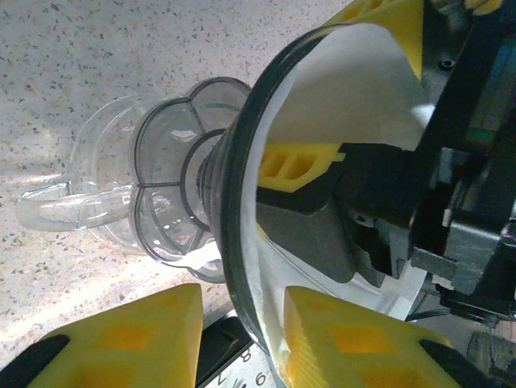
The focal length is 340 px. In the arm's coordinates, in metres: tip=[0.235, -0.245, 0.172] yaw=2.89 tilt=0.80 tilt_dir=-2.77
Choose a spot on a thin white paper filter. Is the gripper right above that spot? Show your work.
Thin white paper filter: pixel (341, 83)
Where the gripper would land: (242, 303)
Gap right in the image ≈ 0.030 m
Gap up in the image ≈ 0.063 m
Image right, in the arm's axes = (cos(yaw), sin(yaw)) = (cos(2.89), sin(2.89)) = (-0.969, 0.249)
Image up, in the arm's axes = (-sin(yaw), cos(yaw)) = (-0.249, -0.969)
Move = gap right · image right + gap up · image up = 0.030 · (-0.969, 0.249) + 0.063 · (-0.249, -0.969) = (-0.045, -0.054) m
Goal = tip + move = (0.235, -0.245) + (-0.045, -0.054) = (0.190, -0.299) m
Distance to move = √((-0.045)² + (-0.054)²) = 0.070 m
Lined up (within 0.02 m)? 0.070 ≥ 0.02, so no
